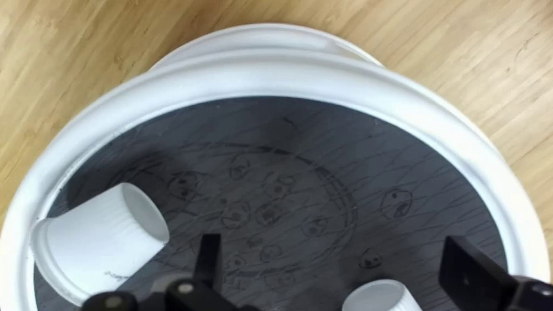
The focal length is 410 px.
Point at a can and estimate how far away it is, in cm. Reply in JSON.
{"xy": [99, 244], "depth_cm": 17.8}
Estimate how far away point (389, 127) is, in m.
0.184
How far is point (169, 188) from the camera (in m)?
0.200
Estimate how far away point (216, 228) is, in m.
0.212
